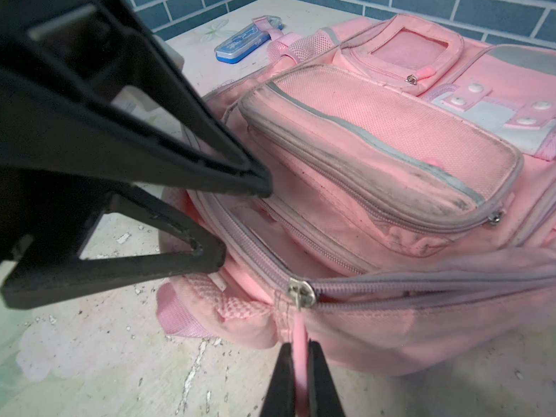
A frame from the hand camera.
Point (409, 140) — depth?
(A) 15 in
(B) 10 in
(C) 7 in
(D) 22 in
C
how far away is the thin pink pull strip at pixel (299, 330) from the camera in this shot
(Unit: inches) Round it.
3 in
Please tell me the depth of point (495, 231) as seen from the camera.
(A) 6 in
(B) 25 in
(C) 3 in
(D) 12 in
A
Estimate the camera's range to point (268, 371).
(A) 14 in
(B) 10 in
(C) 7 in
C
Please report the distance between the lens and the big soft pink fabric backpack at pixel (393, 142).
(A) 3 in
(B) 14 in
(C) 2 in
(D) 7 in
D
